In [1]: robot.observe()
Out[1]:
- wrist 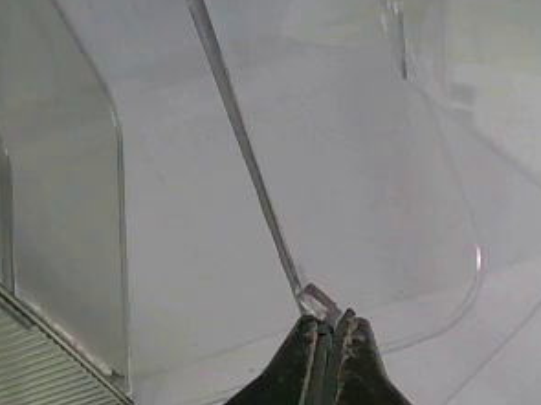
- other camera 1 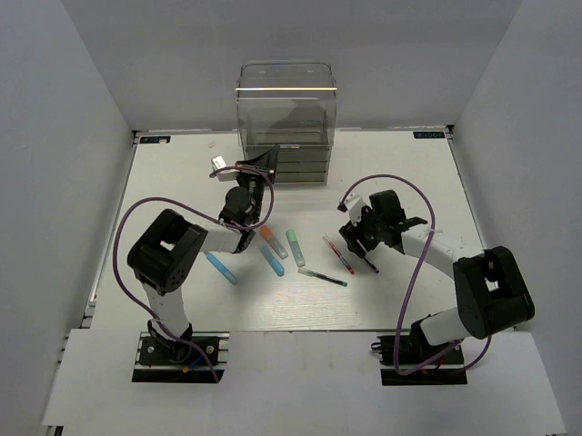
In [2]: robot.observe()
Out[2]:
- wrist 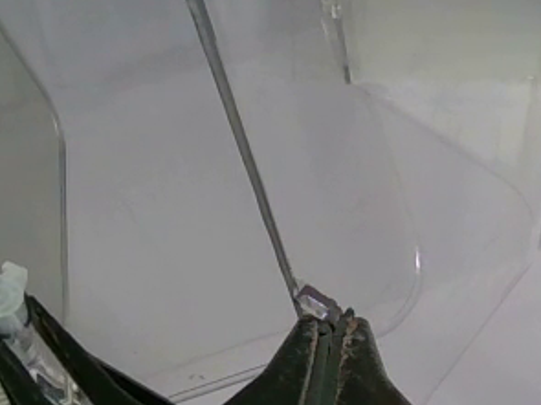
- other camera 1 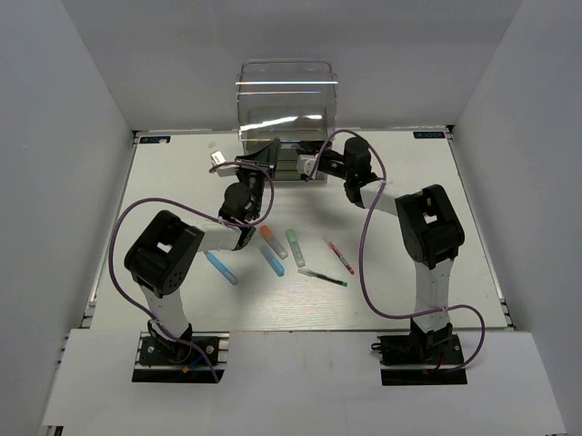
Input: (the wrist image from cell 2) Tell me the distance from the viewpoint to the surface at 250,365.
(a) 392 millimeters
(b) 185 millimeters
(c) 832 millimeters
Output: c
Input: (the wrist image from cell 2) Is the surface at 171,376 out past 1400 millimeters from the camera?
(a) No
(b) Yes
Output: a
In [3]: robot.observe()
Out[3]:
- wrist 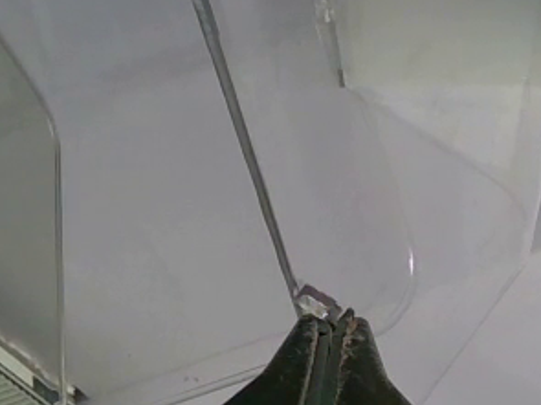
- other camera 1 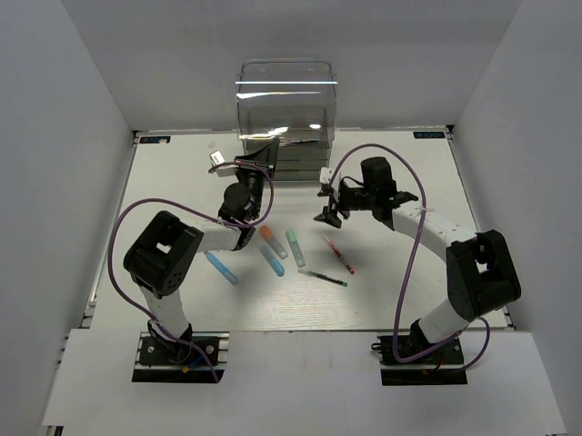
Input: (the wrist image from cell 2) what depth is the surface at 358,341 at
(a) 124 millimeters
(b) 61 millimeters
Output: a
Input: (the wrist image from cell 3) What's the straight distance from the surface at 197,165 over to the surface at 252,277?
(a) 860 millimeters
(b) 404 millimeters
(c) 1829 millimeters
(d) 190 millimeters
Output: d
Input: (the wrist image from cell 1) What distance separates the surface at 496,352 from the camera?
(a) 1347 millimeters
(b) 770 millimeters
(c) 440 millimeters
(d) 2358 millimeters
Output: b
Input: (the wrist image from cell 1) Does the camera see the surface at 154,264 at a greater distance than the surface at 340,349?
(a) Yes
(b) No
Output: a
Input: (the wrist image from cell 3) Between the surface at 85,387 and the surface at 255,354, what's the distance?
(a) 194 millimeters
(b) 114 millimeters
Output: a
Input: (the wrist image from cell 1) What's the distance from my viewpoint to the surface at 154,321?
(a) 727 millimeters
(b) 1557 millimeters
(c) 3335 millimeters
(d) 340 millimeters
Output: a
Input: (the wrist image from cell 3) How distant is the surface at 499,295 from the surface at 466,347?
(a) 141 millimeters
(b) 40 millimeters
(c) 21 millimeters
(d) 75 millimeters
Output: d
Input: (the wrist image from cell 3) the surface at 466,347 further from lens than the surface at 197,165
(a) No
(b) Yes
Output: b
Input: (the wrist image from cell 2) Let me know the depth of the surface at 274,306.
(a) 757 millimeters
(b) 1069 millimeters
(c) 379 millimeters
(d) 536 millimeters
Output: a
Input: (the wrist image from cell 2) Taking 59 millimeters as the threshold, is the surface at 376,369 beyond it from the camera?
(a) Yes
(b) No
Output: a
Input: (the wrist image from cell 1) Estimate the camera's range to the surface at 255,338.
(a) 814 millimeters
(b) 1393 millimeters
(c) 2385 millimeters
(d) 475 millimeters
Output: a
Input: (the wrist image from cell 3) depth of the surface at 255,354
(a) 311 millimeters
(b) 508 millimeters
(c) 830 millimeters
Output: c
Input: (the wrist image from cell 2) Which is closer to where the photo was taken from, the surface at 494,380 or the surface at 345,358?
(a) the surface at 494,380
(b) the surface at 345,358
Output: b
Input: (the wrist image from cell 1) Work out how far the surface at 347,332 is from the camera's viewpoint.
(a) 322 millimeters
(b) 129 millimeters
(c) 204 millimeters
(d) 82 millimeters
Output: b
